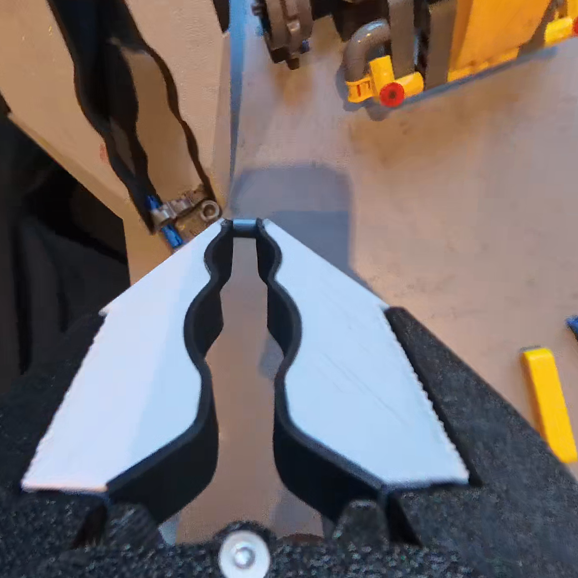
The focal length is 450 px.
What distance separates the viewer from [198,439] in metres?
0.07

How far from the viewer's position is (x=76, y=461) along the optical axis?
2.53 inches

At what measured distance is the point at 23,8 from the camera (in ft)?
0.37

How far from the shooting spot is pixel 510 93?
0.18 m

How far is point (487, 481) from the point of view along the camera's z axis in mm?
68

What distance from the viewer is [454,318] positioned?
6.98 inches

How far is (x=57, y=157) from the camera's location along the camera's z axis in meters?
0.14
